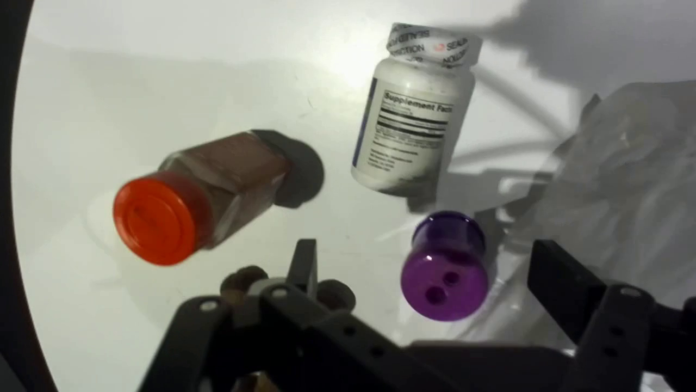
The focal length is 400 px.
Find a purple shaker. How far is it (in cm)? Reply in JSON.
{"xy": [443, 273], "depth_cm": 20.2}
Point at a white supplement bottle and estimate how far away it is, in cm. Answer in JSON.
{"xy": [424, 80], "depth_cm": 18.5}
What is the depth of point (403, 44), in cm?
19.5
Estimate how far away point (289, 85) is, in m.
0.252
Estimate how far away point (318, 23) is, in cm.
23.5
